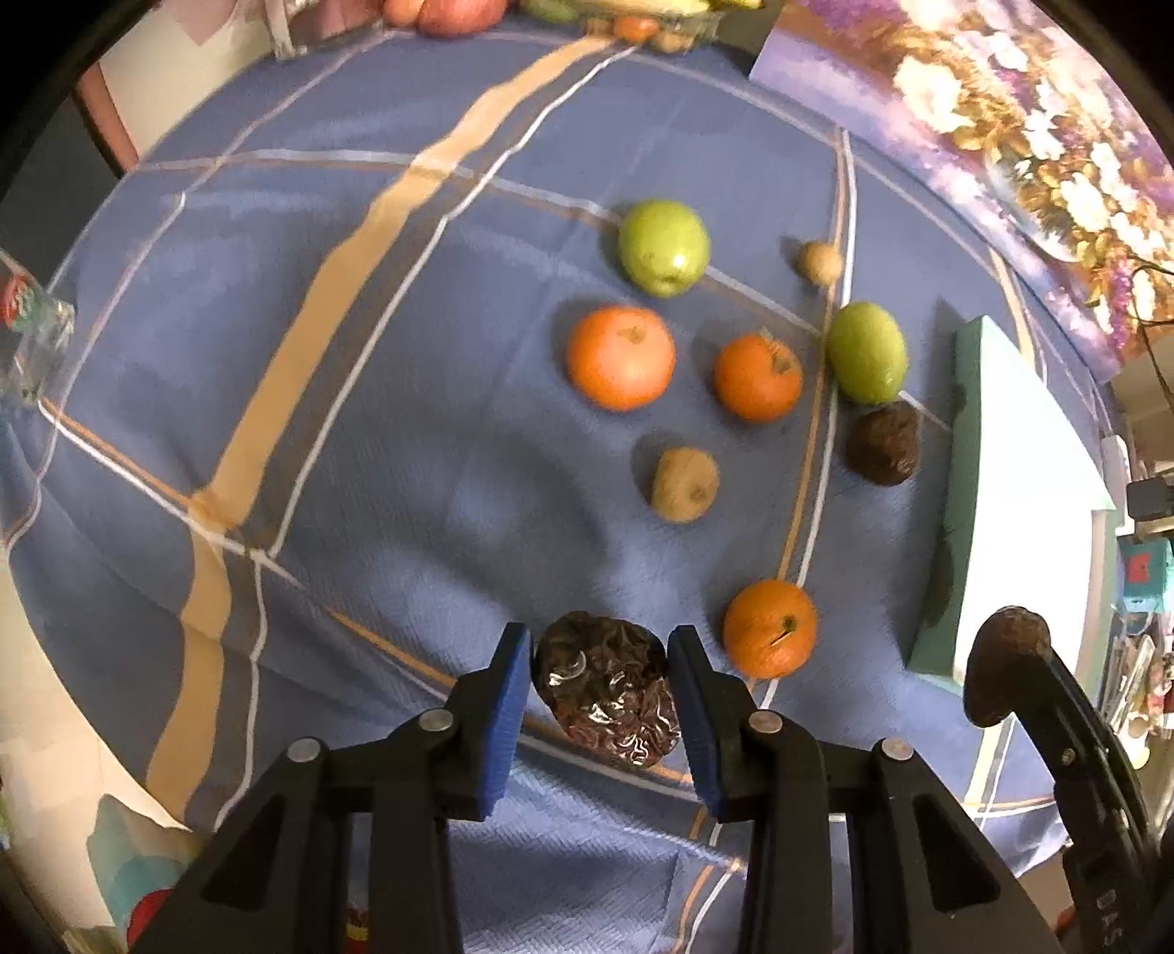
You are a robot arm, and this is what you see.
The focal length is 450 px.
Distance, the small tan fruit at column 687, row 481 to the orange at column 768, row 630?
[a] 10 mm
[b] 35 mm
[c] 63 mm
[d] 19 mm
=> [c] 63 mm
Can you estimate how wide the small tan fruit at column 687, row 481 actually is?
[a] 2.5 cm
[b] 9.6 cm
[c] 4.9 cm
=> [a] 2.5 cm
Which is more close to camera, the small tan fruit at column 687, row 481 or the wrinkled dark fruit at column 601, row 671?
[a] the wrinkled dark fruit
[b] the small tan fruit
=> [a] the wrinkled dark fruit
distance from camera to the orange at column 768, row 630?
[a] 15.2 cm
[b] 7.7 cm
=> [a] 15.2 cm
